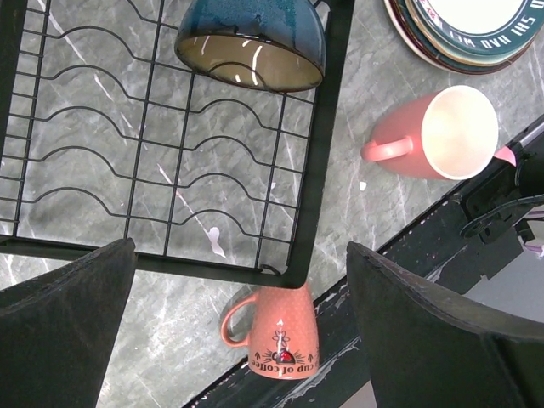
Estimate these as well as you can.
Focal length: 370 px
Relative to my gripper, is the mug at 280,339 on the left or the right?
For the mug at 280,339, it's right.

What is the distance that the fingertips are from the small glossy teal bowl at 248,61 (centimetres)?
Around 23.5 centimetres, I'd say.

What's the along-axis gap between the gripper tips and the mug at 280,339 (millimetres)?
37 millimetres.

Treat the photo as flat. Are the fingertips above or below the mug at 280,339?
The fingertips appear above the mug at 280,339 in the photo.

